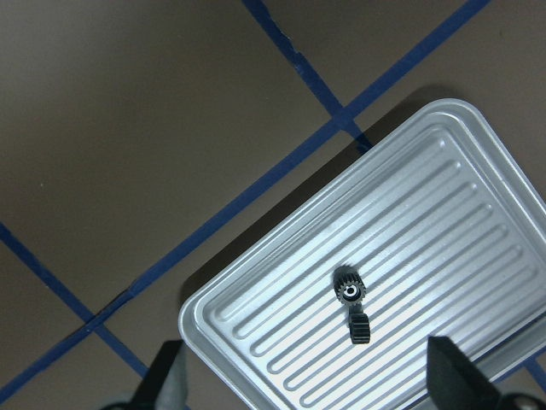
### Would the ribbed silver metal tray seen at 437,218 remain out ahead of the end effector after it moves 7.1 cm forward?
yes

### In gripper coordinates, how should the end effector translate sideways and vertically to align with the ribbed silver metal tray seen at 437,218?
right: 10.4 cm, then up: 3.4 cm

